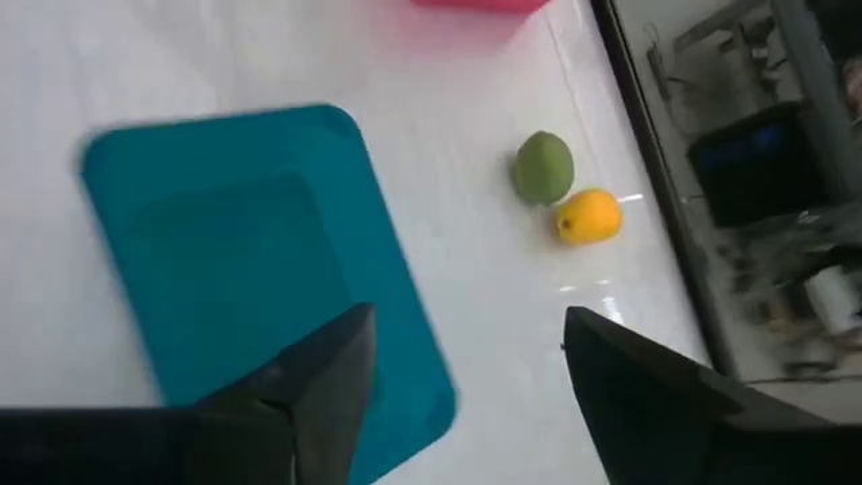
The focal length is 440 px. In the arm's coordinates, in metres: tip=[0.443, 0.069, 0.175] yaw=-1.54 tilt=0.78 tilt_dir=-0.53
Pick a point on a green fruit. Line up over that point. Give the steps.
Green fruit: pixel (543, 169)
Going straight down, the gripper lands at: (312, 348)
Error right in the picture ≈ 0.171 m
Error up in the picture ≈ 0.147 m
Picture right, in the arm's axes = (cos(yaw), sin(yaw)) = (cos(-1.54), sin(-1.54)) = (0.031, -1.000)
Picture up, in the arm's axes = (-sin(yaw), cos(yaw)) = (1.000, 0.031)
Move = error right · picture right + error up · picture up = 0.171 · (0.031, -1.000) + 0.147 · (1.000, 0.031) = (0.152, -0.166) m
New position = tip + move = (0.443, 0.069) + (0.152, -0.166) = (0.595, -0.097) m
Length of the move = √(0.152² + (-0.166)²) = 0.225 m
Lined up already (within 0.02 m)? 0.225 ≥ 0.02, so no
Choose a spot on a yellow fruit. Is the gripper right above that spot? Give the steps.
Yellow fruit: pixel (590, 214)
Going straight down, the gripper lands at: (312, 348)
Error right in the picture ≈ 0.215 m
Error up in the picture ≈ 0.113 m
Picture right, in the arm's axes = (cos(yaw), sin(yaw)) = (cos(-1.54), sin(-1.54)) = (0.031, -1.000)
Picture up, in the arm's axes = (-sin(yaw), cos(yaw)) = (1.000, 0.031)
Move = error right · picture right + error up · picture up = 0.215 · (0.031, -1.000) + 0.113 · (1.000, 0.031) = (0.120, -0.211) m
New position = tip + move = (0.443, 0.069) + (0.120, -0.211) = (0.563, -0.142) m
Length of the move = √(0.120² + (-0.211)²) = 0.243 m
Lined up (within 0.02 m)? 0.243 ≥ 0.02, so no
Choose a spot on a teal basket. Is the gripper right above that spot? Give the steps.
Teal basket: pixel (237, 200)
Going straight down, the gripper lands at: (312, 348)
Error right in the picture ≈ -0.053 m
Error up in the picture ≈ 0.085 m
Picture right, in the arm's axes = (cos(yaw), sin(yaw)) = (cos(-1.54), sin(-1.54)) = (0.031, -1.000)
Picture up, in the arm's axes = (-sin(yaw), cos(yaw)) = (1.000, 0.031)
Move = error right · picture right + error up · picture up = -0.053 · (0.031, -1.000) + 0.085 · (1.000, 0.031) = (0.083, 0.056) m
New position = tip + move = (0.443, 0.069) + (0.083, 0.056) = (0.526, 0.125) m
Length of the move = √(0.083² + 0.056²) = 0.100 m
Lined up (within 0.02 m)? 0.100 ≥ 0.02, so no
